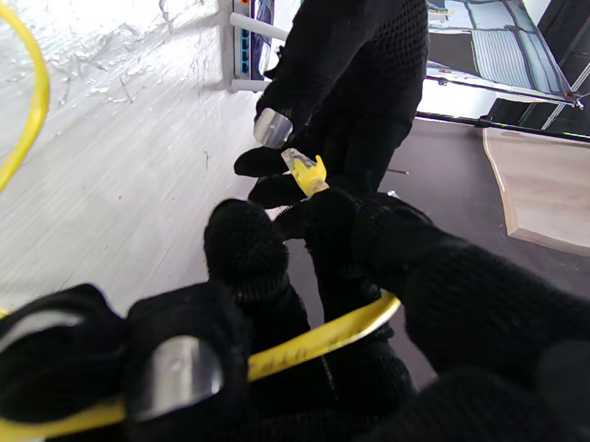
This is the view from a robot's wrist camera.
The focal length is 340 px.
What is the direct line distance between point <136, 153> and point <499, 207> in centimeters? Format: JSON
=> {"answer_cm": 75.8}
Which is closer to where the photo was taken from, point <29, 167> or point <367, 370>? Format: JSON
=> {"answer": "point <367, 370>"}
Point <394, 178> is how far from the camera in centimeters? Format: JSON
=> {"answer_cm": 80.9}
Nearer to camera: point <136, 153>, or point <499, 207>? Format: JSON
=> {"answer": "point <136, 153>"}
